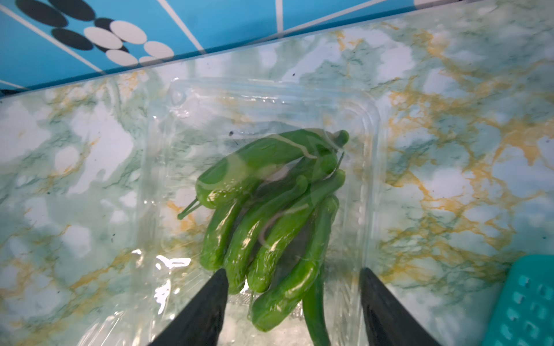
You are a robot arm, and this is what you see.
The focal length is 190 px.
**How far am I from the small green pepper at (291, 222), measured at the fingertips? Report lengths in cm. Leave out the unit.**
3.0

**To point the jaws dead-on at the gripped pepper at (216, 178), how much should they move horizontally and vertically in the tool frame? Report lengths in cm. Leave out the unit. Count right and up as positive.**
-4.5, 2.9

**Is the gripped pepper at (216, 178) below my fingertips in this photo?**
no

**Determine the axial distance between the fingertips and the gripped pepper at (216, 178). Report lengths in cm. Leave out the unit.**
4.3

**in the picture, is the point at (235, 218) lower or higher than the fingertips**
higher

